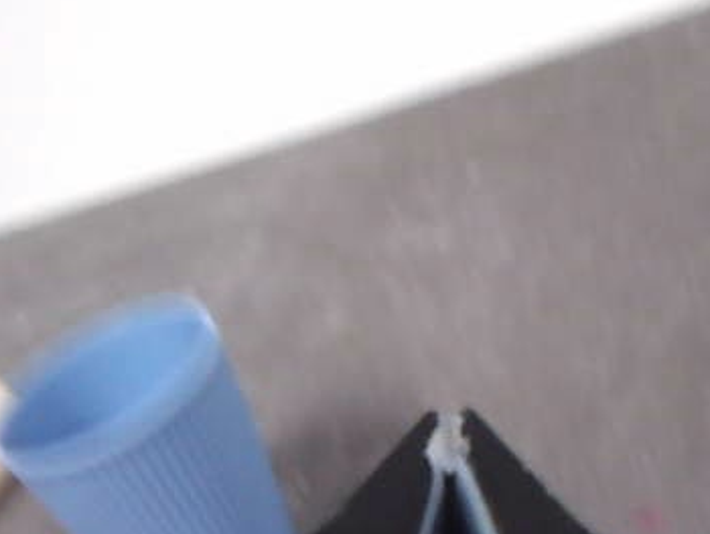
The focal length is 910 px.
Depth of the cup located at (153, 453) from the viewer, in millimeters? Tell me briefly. Depth: 298 millimeters.
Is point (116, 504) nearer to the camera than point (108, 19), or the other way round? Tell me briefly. Point (116, 504), by the look of it.
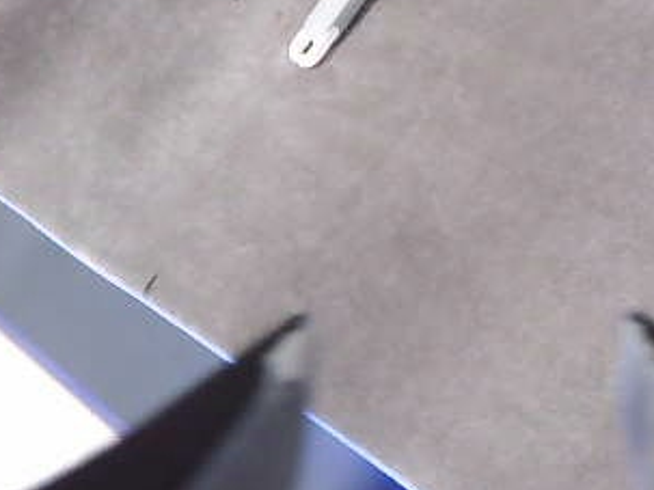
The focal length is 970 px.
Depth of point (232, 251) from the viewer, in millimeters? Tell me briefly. Depth: 455 millimeters.
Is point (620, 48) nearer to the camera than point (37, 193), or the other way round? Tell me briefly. Point (620, 48), by the look of it.
